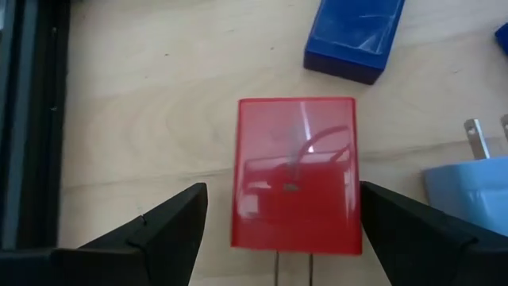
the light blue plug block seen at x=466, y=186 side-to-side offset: 7 cm right
